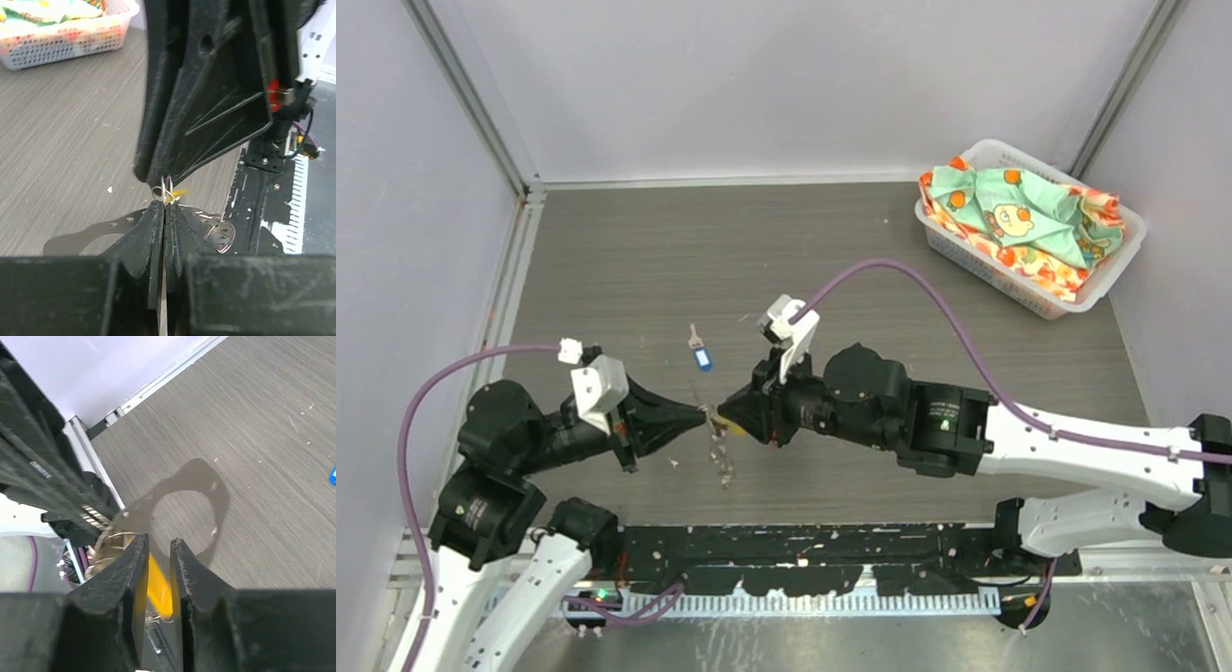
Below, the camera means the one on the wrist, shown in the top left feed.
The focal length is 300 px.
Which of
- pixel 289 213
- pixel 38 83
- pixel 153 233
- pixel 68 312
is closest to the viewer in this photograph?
pixel 68 312

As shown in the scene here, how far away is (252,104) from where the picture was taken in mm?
165

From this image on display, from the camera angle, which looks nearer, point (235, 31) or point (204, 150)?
point (235, 31)

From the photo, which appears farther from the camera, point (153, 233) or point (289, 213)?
point (289, 213)

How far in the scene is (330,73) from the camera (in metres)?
0.77

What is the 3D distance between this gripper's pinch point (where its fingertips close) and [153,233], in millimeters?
51

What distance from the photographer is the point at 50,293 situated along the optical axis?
0.104 ft

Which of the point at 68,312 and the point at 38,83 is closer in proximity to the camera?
the point at 68,312

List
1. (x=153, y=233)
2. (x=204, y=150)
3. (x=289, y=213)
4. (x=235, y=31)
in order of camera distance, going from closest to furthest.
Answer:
(x=153, y=233) < (x=235, y=31) < (x=204, y=150) < (x=289, y=213)

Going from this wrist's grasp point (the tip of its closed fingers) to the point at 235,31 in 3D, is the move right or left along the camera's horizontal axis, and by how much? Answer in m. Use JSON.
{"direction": "right", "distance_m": 0.032}

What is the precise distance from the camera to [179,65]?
0.16 meters

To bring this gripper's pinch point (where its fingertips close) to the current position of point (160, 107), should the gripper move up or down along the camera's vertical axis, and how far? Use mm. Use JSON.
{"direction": "up", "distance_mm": 52}

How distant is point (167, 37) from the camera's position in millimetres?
154

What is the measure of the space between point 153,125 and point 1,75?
25.22 inches

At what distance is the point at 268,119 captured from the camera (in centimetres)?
17.5

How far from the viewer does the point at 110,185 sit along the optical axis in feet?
1.68

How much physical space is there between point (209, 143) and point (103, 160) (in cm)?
40.2

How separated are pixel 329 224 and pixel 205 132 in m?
0.44

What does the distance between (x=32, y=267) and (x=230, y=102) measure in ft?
0.47

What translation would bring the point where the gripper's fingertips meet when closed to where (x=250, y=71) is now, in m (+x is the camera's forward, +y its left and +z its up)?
(0.003, -0.044, 0.067)

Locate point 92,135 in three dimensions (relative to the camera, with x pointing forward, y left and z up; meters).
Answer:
(0.578, 0.143, 0.062)

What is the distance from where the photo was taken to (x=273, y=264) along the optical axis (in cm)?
3.4

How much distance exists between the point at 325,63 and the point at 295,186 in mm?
419

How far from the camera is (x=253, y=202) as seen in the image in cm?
51.4

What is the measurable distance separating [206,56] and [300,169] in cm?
49.5

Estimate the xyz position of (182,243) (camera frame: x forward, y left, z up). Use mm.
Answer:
(89, -4, -22)

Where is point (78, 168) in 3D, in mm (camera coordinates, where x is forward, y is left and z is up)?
(527, 155, -1)
